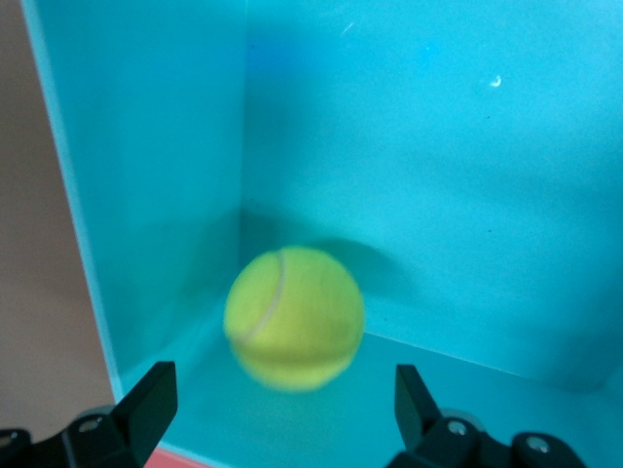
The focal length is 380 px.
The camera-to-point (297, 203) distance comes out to 0.20 m.
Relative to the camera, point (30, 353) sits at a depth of 0.35 m.
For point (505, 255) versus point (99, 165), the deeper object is point (505, 255).
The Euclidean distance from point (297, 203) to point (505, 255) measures 0.11 m.
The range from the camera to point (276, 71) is 0.17 m.
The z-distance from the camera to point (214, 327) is 0.20 m.
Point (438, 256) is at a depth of 0.19 m.
